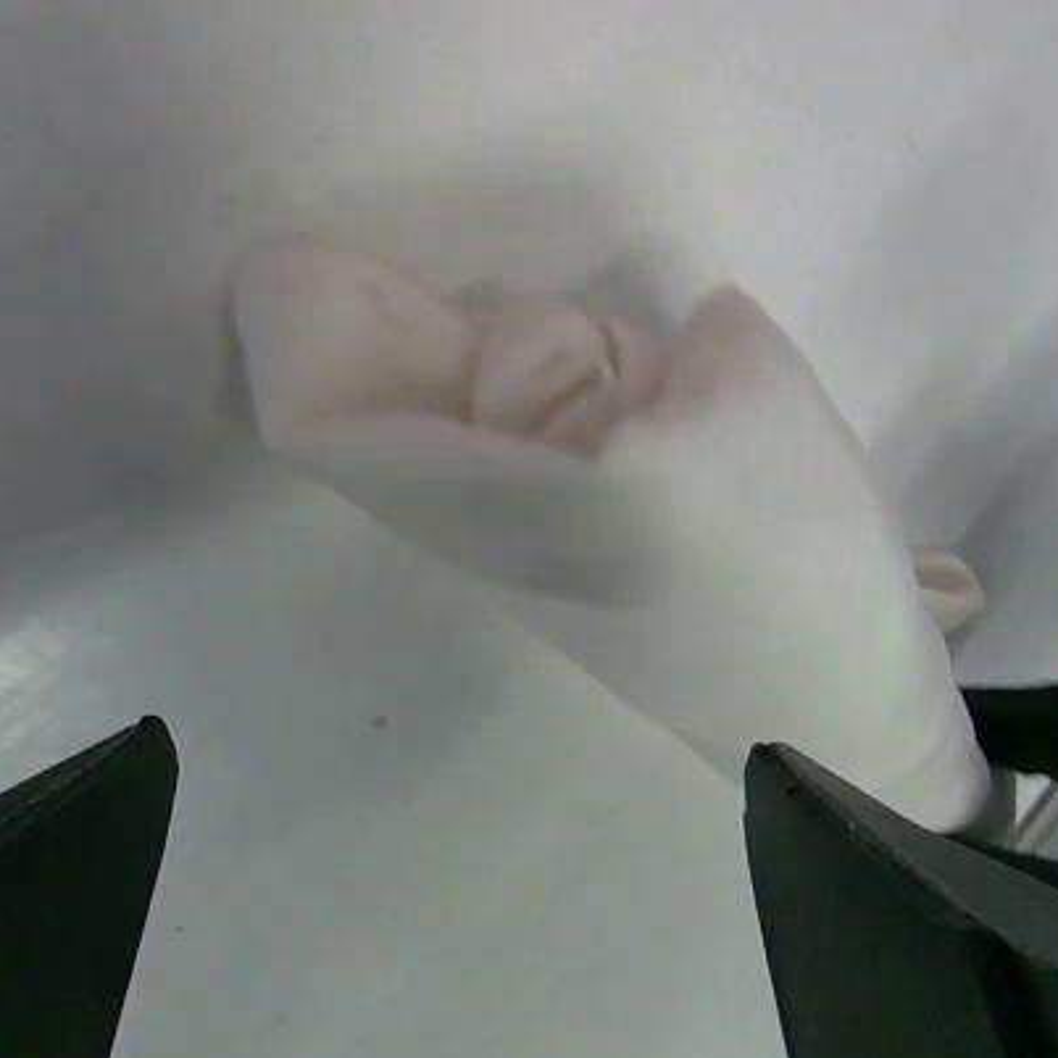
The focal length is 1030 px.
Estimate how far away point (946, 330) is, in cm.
31.4
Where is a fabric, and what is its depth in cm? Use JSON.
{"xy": [435, 396], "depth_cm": 19.1}
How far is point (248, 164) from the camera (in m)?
0.18
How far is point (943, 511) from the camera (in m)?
0.34
